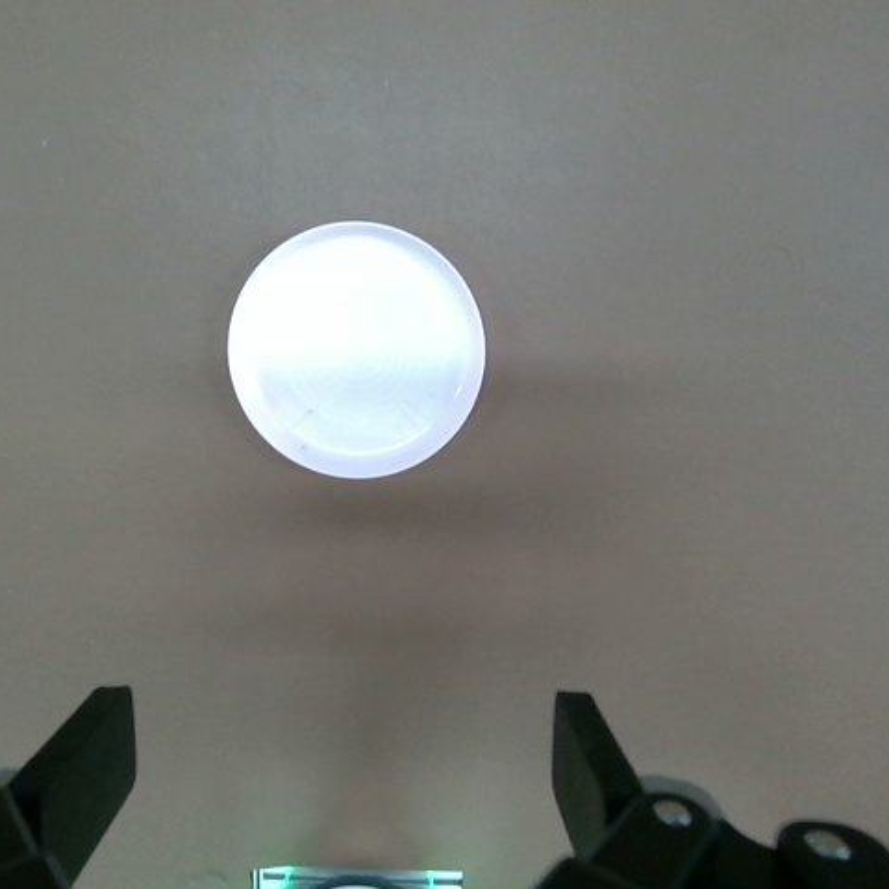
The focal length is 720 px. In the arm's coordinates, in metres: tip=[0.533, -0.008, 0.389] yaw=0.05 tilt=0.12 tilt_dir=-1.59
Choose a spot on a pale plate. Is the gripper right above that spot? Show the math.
Pale plate: at (358, 350)
Going straight down, the gripper lands at: (381, 407)
Gap right in the picture ≈ -0.016 m
Gap up in the picture ≈ 0.043 m
Picture right, in the arm's axes = (cos(yaw), sin(yaw)) = (cos(0.05), sin(0.05)) = (0.999, 0.050)
Picture up, in the arm's axes = (-sin(yaw), cos(yaw)) = (-0.050, 0.999)
Move = gap right · picture right + gap up · picture up = -0.016 · (0.999, 0.050) + 0.043 · (-0.050, 0.999) = (-0.018, 0.042) m
Goal = tip + move = (0.533, -0.008) + (-0.018, 0.042) = (0.515, 0.034) m
Length of the move = √((-0.018)² + 0.042²) = 0.046 m
Lined up (within 0.02 m)? 0.046 ≥ 0.02, so no
